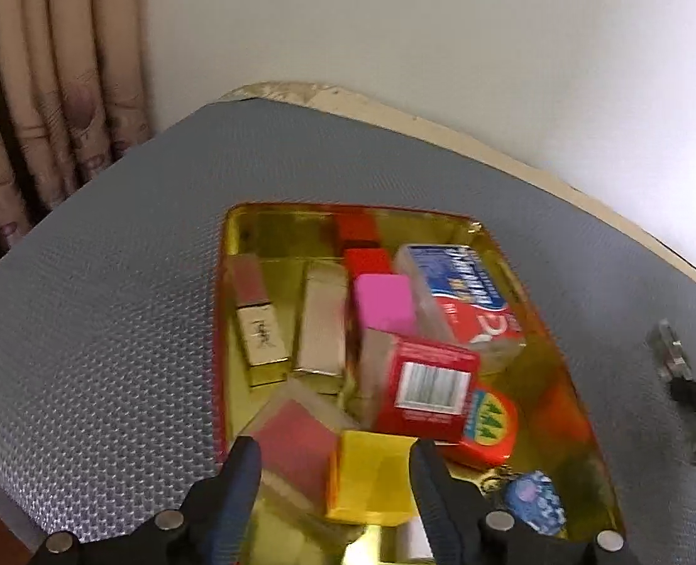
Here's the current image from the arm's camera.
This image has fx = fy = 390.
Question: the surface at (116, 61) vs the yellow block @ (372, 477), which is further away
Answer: The surface at (116, 61).

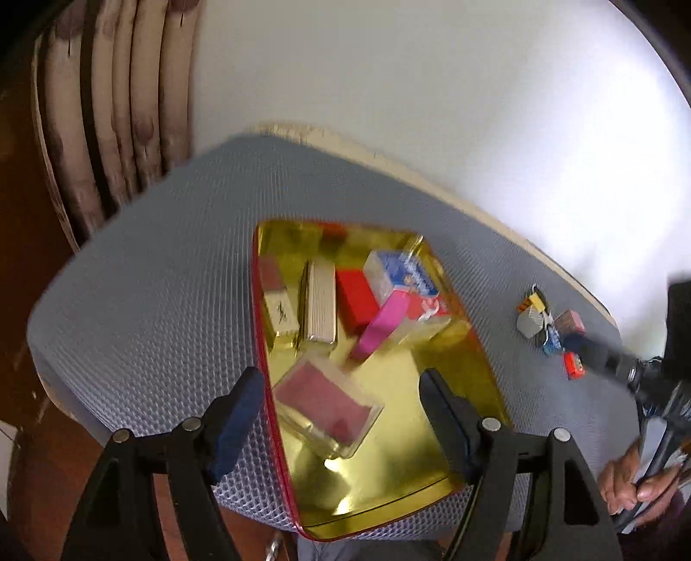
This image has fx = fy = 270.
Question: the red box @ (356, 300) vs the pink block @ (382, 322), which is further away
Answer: The red box.

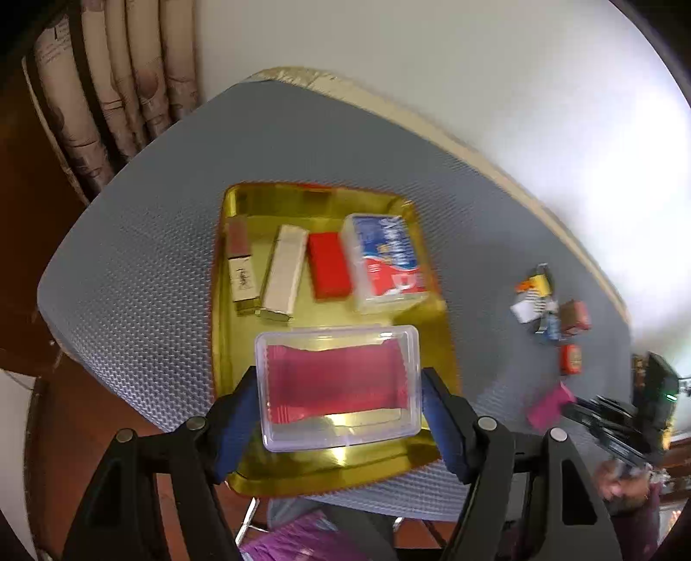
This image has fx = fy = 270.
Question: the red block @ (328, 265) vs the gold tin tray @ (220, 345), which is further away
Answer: The red block.

